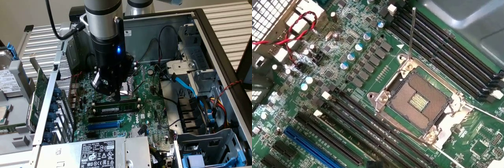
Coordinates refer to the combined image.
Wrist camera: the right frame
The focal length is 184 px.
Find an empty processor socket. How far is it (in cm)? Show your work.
Position in the image: (417, 101)
Edge pixels: (399, 86), (439, 117)
Span in pixels = sqrt((439 - 399)^2 + (117 - 86)^2) = 51 px
Real span: about 5.9 cm
Distance = focal length * real span / span in pixels = 184 * 5.9 / 51 = 21.3 cm
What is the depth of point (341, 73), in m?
0.21
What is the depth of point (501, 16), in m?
0.16
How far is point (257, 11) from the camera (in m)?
0.14
